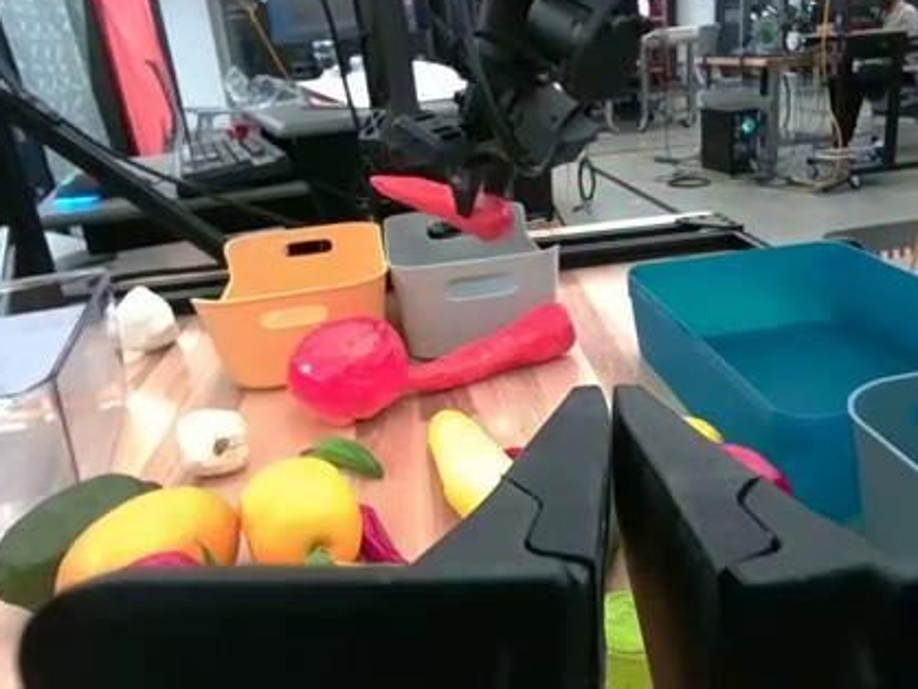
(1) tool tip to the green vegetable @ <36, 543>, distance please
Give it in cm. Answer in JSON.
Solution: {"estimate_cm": 32.4}
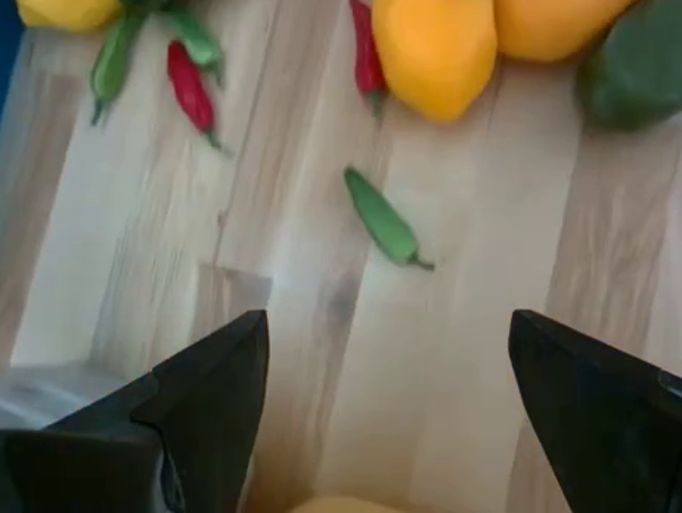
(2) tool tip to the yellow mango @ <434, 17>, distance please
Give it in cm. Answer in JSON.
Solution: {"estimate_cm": 14.8}
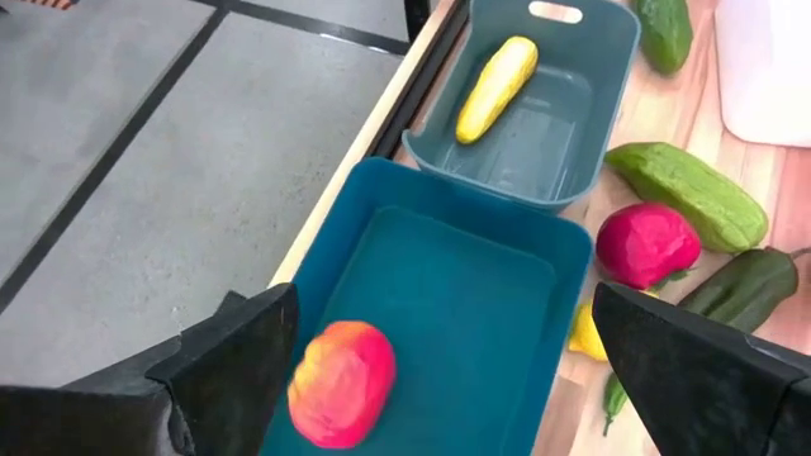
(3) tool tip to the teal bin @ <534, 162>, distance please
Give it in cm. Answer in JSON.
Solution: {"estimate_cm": 29.9}
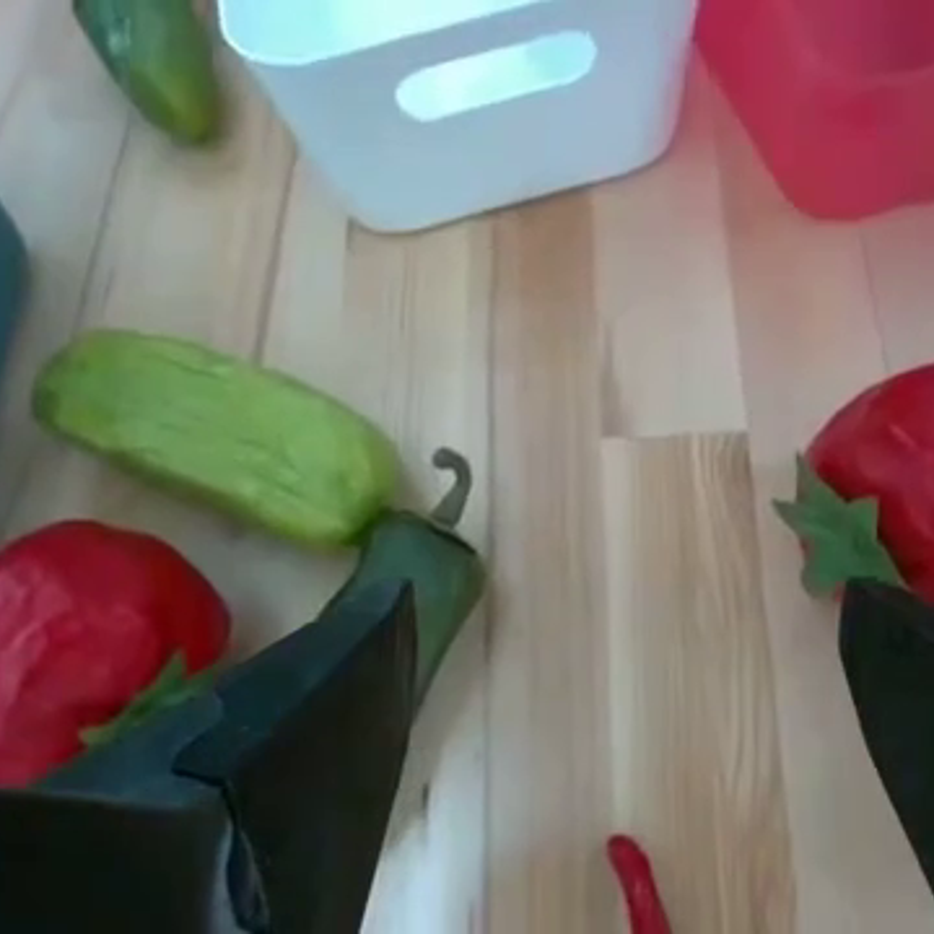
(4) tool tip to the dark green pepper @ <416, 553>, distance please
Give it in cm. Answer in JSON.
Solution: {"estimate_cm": 11.4}
